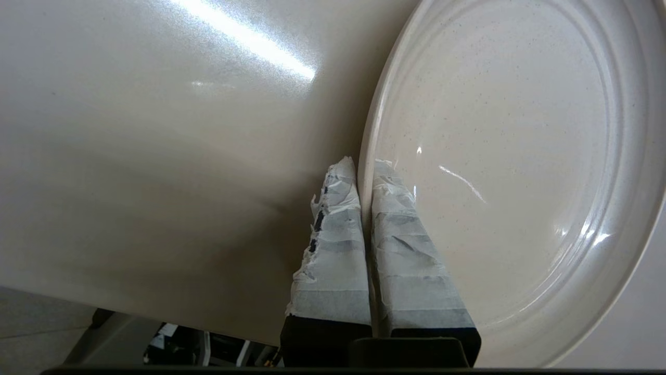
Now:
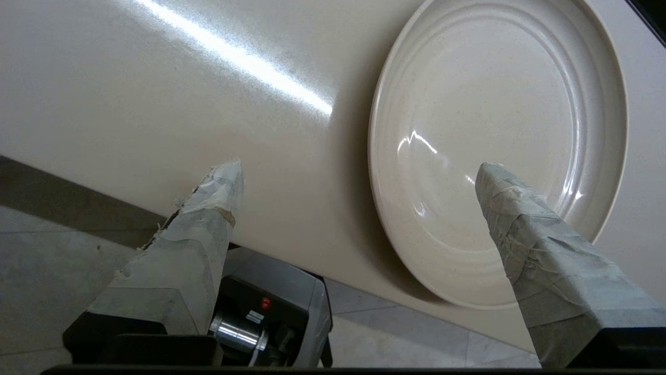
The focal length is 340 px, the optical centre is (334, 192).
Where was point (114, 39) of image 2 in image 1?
out of view
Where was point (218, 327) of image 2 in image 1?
hidden
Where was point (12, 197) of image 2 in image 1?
out of view
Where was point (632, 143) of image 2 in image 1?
out of view
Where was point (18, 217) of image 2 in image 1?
out of view
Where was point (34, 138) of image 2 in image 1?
out of view
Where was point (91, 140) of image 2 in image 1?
out of view
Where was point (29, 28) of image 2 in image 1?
out of view
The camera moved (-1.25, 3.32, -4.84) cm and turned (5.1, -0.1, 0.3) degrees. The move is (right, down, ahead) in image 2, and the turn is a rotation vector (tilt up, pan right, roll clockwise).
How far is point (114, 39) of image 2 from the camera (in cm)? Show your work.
Same point in image 1: out of view, so can't triangulate
Estimated depth ≈ 14.0 cm
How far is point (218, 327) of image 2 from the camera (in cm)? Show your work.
Same point in image 1: hidden, so can't triangulate
Estimated depth ≈ 86.9 cm
